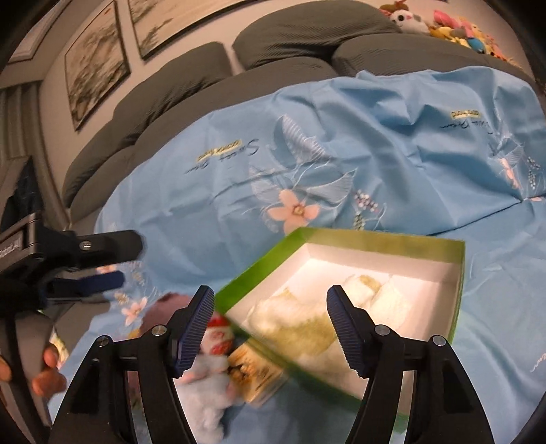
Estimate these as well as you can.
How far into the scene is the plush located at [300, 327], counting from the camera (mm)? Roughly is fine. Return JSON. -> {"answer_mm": 225}
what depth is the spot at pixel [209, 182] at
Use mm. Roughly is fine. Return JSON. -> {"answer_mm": 400}
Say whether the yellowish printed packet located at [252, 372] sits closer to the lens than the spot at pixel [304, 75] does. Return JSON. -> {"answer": true}
